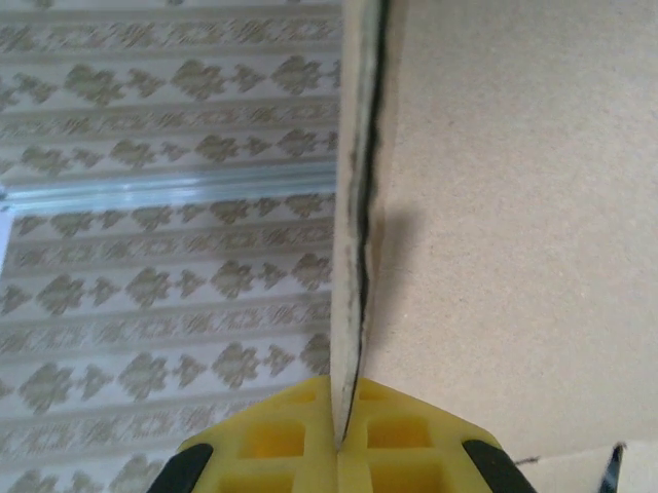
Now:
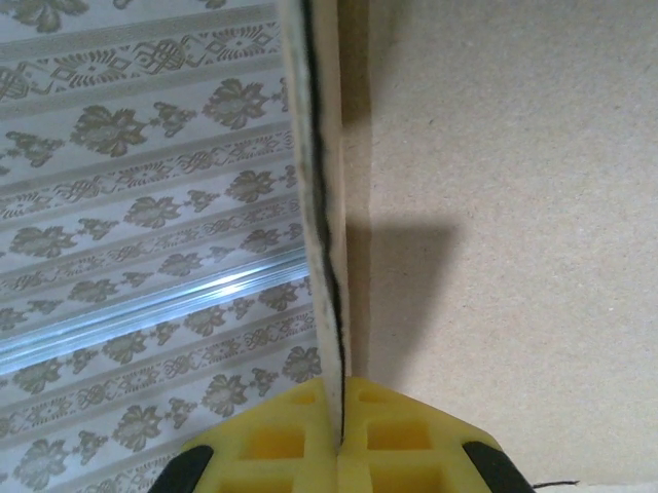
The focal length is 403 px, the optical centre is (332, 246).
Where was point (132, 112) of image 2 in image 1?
out of view
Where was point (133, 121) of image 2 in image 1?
out of view
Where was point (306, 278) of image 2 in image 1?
hidden
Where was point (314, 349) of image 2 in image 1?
hidden
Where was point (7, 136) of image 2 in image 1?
out of view
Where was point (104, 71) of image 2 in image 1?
out of view
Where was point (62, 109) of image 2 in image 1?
out of view
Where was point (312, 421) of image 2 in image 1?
on the gripper
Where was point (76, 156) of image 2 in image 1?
out of view
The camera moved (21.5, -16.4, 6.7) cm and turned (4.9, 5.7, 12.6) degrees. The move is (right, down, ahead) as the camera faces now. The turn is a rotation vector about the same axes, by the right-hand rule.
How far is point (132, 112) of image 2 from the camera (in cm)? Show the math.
In image 1: out of view, so can't triangulate
Estimated depth ≈ 40.4 cm
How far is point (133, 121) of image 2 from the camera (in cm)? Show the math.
In image 1: out of view, so can't triangulate
Estimated depth ≈ 41.3 cm
